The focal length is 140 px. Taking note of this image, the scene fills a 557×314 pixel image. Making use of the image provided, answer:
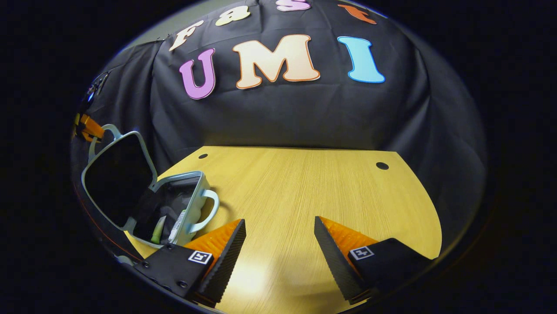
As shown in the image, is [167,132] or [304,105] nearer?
[304,105]

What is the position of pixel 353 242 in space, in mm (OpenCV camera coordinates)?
(61, 74, 84)

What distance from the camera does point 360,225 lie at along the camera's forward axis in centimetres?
25.7

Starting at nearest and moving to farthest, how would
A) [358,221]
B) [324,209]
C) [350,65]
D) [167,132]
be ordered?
[358,221] → [324,209] → [350,65] → [167,132]

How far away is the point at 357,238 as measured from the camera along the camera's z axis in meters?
0.088

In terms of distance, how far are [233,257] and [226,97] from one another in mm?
727

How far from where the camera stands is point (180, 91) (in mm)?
615

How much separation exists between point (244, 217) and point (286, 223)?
111 millimetres

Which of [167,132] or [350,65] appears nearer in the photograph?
[350,65]

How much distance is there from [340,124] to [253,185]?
0.471m

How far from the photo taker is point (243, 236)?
129 millimetres

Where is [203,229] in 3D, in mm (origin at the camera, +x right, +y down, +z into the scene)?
(-196, 203, 288)

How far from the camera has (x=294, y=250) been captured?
236 mm

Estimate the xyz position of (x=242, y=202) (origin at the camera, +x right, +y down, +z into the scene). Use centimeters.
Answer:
(-10.5, 13.7, 38.5)

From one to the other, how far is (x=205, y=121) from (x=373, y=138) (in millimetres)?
898

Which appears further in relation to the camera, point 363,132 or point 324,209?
point 363,132

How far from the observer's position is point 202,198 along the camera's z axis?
34.7 cm

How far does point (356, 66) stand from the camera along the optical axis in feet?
1.318

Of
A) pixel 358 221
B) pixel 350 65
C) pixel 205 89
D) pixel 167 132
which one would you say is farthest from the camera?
pixel 167 132

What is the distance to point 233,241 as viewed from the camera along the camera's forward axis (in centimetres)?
9.9

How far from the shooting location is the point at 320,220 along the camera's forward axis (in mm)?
136

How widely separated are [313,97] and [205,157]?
64.8 cm

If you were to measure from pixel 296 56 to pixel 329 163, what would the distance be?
1.816 feet
